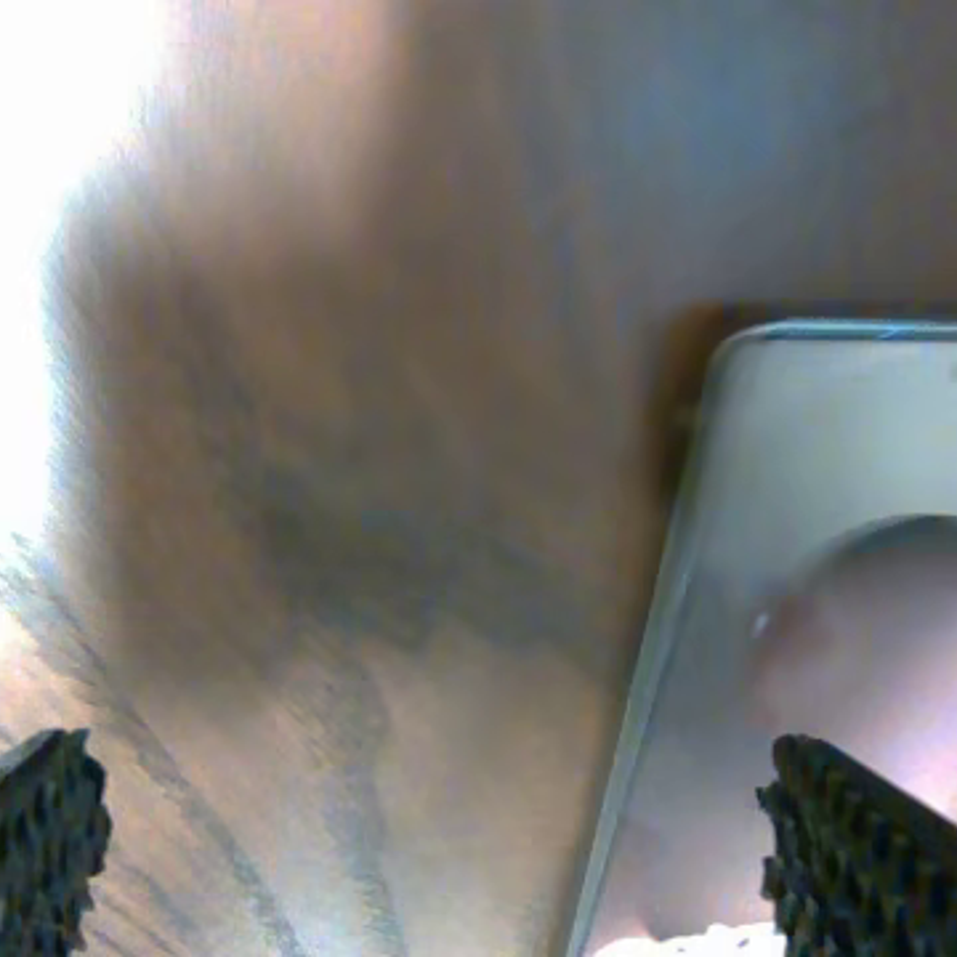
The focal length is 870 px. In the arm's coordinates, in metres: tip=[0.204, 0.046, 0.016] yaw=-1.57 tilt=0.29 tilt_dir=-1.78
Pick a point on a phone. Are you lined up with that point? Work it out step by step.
Phone: at (939, 461)
Spot straight below the gripper: (383, 613)
Gap right in the picture ≈ 0.088 m
Gap up in the picture ≈ 0.014 m
Picture right, in the arm's axes = (cos(yaw), sin(yaw)) = (cos(-1.57), sin(-1.57)) = (0.001, -1.000)
Picture up, in the arm's axes = (-sin(yaw), cos(yaw)) = (1.000, 0.001)
Move = gap right × picture right + gap up × picture up = 0.088 × (0.001, -1.000) + 0.014 × (1.000, 0.001) = (0.014, -0.088) m
Target = tip + move = (0.204, 0.046) + (0.014, -0.088) = (0.218, -0.042) m
Length of the move = √(0.014² + (-0.088)²) = 0.089 m
Lined up (within 0.02 m)? 0.089 ≥ 0.02, so no
